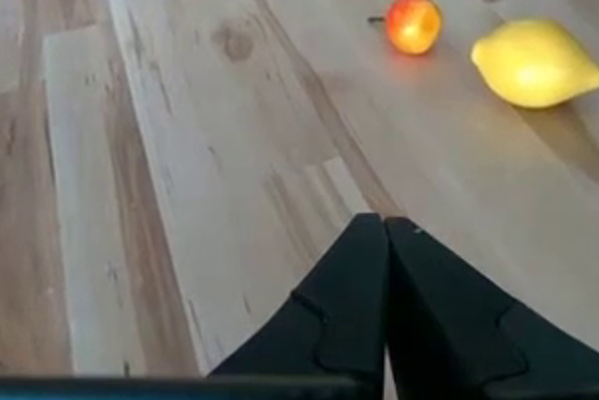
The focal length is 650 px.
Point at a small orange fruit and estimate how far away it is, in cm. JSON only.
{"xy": [412, 18], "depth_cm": 35.5}
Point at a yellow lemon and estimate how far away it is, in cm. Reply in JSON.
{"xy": [538, 68], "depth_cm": 31.0}
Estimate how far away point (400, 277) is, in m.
0.085
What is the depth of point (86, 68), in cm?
37.5
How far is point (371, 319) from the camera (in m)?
0.070
